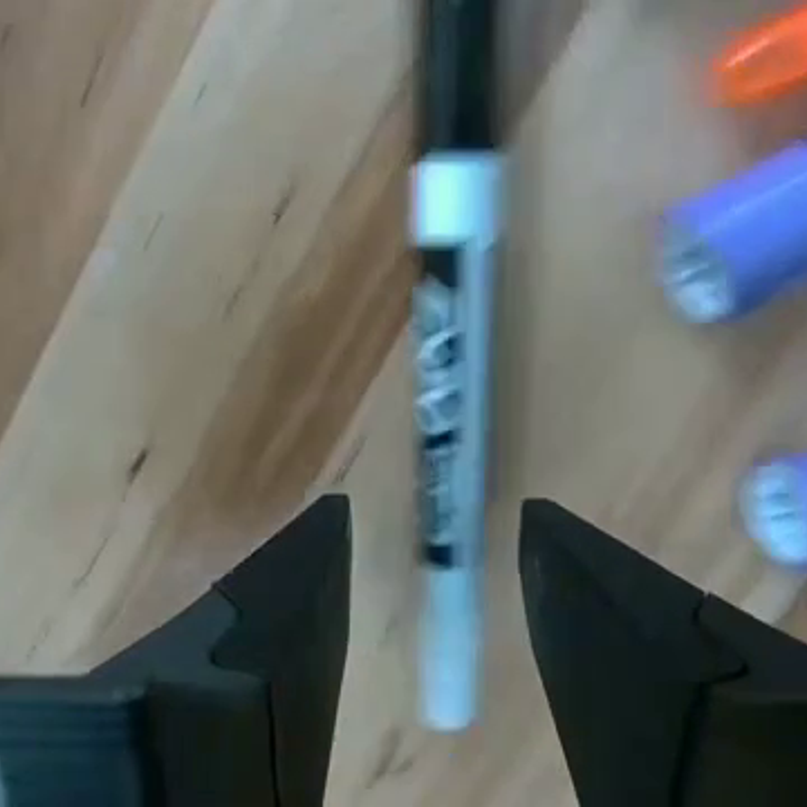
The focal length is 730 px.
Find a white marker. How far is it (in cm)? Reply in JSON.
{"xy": [442, 485], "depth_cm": 10.9}
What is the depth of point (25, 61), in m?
0.094
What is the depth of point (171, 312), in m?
0.105
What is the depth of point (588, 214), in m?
0.109
